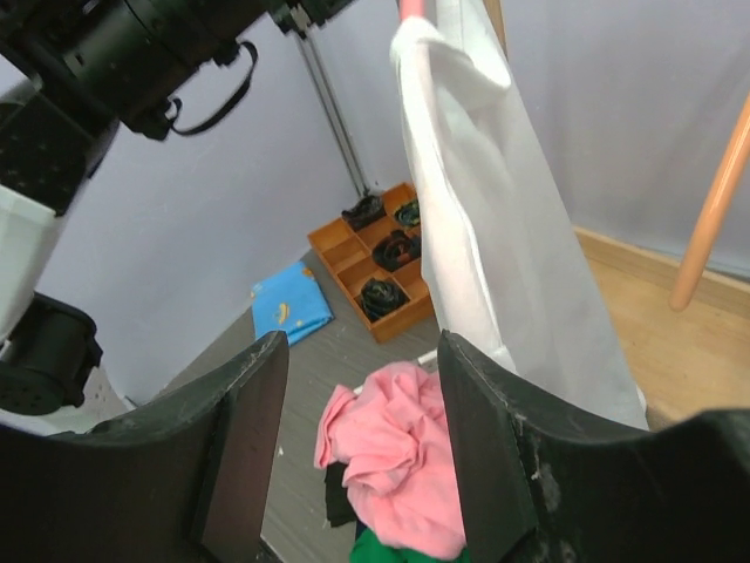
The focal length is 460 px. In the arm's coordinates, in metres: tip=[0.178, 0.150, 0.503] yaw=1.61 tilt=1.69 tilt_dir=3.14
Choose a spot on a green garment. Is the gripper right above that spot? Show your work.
Green garment: pixel (370, 544)
Going straight down, the gripper lands: below the picture
Offset right in the picture: about -0.115 m
Offset up in the picture: about 0.067 m
Picture right, in the arm's axes = (cos(yaw), sin(yaw)) = (cos(1.61), sin(1.61)) = (-0.039, 0.999)
Picture up, in the arm's axes = (-sin(yaw), cos(yaw)) = (-0.999, -0.039)
Move = offset right * picture right + offset up * picture up = -0.115 * (-0.039, 0.999) + 0.067 * (-0.999, -0.039) = (-0.062, -0.117) m
Target = tip + move = (0.178, 0.150) + (-0.062, -0.117) = (0.116, 0.033) m
Distance to move = sqrt((-0.062)^2 + (-0.117)^2) = 0.132 m
Lined up (within 0.02 m)? 0.132 >= 0.02, so no
